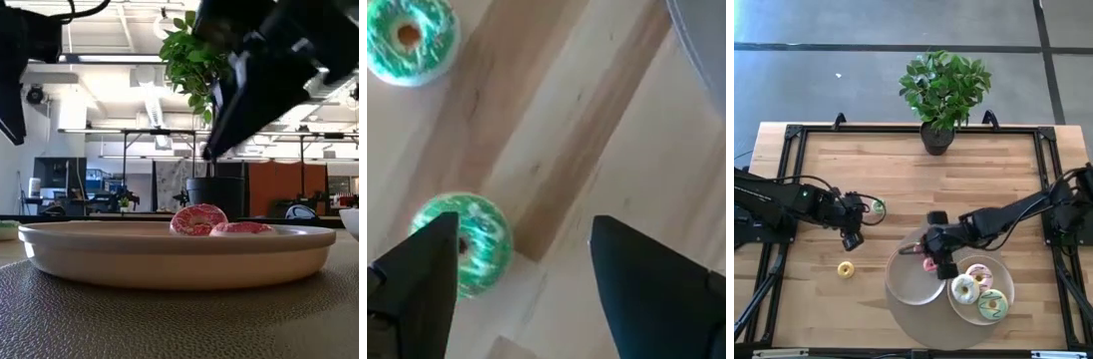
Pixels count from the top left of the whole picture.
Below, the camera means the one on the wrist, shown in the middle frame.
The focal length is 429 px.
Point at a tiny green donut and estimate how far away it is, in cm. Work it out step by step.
Pixel: (473, 241)
Edge pixels: (434, 197), (498, 278)
Size in the image = sqrt((498 - 434)^2 + (278 - 197)^2) = 103 px
Real size: about 5.2 cm
Depth = focal length * real size / size in the image = 429 * 5.2 / 103 = 21.7 cm
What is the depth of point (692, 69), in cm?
23.4
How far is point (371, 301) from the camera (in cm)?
6.3
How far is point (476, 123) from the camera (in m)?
0.232
